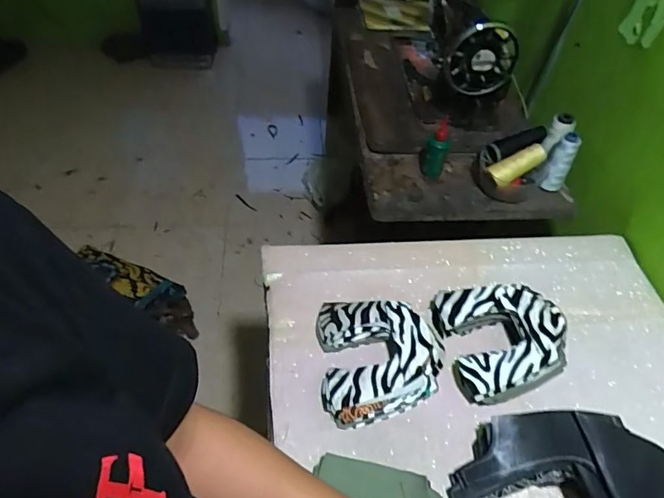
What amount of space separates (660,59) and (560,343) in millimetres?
499

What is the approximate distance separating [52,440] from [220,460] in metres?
0.202

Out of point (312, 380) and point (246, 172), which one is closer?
point (312, 380)

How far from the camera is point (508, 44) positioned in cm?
85.7

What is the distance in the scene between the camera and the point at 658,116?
75.1 centimetres

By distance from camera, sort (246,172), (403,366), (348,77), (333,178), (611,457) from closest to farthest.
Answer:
(611,457)
(403,366)
(348,77)
(333,178)
(246,172)

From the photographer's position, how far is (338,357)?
0.650 metres

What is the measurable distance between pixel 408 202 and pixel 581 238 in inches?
11.74

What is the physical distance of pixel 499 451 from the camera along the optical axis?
0.533m

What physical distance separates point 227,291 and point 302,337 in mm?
1022

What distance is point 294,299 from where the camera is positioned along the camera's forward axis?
70.2 centimetres

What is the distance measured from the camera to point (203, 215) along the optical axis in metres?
1.853

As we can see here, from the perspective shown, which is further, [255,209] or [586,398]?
[255,209]

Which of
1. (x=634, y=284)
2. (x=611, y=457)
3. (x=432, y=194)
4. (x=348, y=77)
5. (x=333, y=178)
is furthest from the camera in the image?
(x=333, y=178)

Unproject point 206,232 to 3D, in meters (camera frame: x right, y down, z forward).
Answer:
(-0.466, -0.060, 1.773)

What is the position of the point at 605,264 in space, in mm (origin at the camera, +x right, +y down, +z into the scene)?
(445, 25, 778)

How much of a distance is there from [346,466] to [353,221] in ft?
4.067

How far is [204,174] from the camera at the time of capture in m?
2.026

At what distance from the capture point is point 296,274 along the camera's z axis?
732 millimetres

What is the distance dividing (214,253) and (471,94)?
1.089m

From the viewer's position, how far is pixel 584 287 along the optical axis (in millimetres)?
758

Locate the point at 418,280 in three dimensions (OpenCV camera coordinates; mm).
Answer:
(133, 49, 737)

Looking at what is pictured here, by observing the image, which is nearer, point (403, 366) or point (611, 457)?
point (611, 457)
